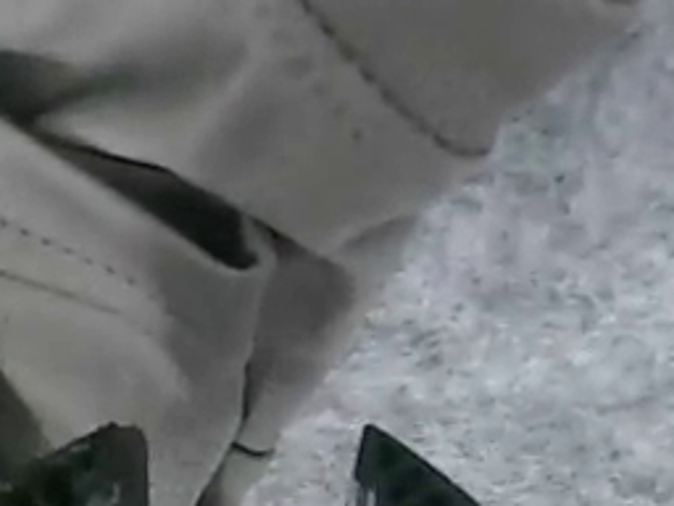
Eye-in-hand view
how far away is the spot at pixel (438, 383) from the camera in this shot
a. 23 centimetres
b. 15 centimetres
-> b. 15 centimetres
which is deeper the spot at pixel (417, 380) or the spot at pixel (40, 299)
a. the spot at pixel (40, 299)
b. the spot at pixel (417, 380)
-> b. the spot at pixel (417, 380)
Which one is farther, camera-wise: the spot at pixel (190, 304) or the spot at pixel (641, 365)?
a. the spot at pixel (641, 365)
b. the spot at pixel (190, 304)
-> a. the spot at pixel (641, 365)
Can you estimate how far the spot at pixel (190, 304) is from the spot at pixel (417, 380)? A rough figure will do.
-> 4 centimetres
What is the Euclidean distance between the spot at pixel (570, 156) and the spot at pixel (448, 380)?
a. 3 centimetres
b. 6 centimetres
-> a. 3 centimetres
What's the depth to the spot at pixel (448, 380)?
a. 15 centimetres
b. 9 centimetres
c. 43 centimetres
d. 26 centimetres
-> a. 15 centimetres
